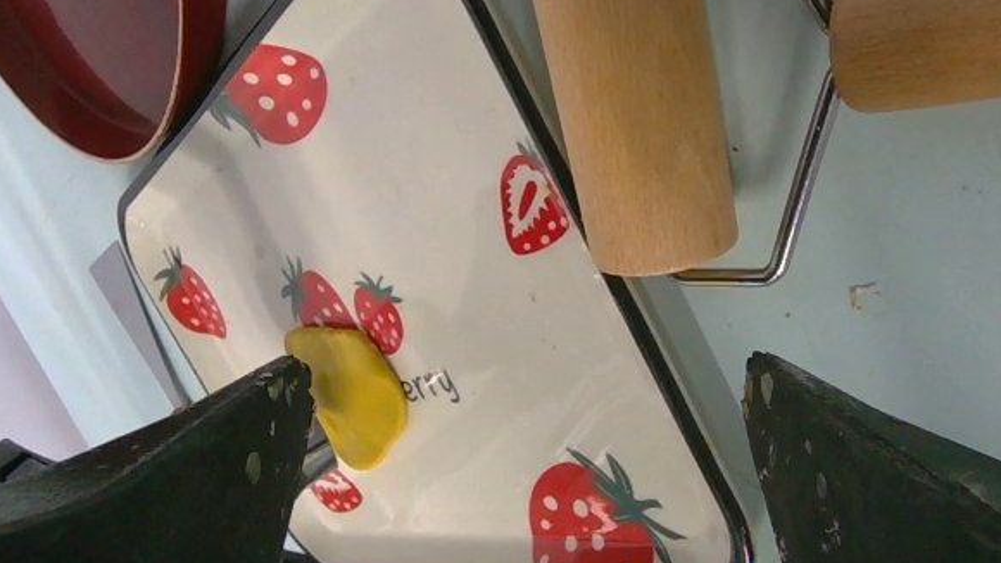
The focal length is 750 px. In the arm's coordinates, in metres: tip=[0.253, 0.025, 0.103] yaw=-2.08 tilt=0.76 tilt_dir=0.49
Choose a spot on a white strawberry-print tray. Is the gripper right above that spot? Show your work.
White strawberry-print tray: at (352, 197)
Going straight down, the gripper lands at: (657, 270)
Offset right in the image ≈ -0.164 m
Offset up in the image ≈ -0.034 m (as if seen from straight overhead; perspective puts the point's pixel above the landing spot)
Image right, in the arm's axes = (cos(yaw), sin(yaw)) = (cos(-2.08), sin(-2.08)) = (-0.487, -0.873)
Image up, in the arm's axes = (-sin(yaw), cos(yaw)) = (0.873, -0.487)
Move = offset right · image right + offset up · image up = -0.164 · (-0.487, -0.873) + (-0.034) · (0.873, -0.487) = (0.050, 0.160) m
New position = tip + move = (0.253, 0.025) + (0.050, 0.160) = (0.303, 0.185) m
Length of the move = √(0.050² + 0.160²) = 0.168 m
Lined up (within 0.02 m)? 0.168 ≥ 0.02, so no
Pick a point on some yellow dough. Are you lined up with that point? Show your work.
Yellow dough: at (352, 379)
Going straight down, the gripper lands at: (657, 270)
Offset right in the image ≈ -0.177 m
Offset up in the image ≈ -0.132 m
Image right, in the arm's axes = (cos(yaw), sin(yaw)) = (cos(-2.08), sin(-2.08)) = (-0.487, -0.873)
Image up, in the arm's axes = (-sin(yaw), cos(yaw)) = (0.873, -0.487)
Move = offset right · image right + offset up · image up = -0.177 · (-0.487, -0.873) + (-0.132) · (0.873, -0.487) = (-0.029, 0.219) m
New position = tip + move = (0.253, 0.025) + (-0.029, 0.219) = (0.224, 0.244) m
Length of the move = √((-0.029)² + 0.219²) = 0.221 m
Lined up (within 0.02 m)? 0.221 ≥ 0.02, so no
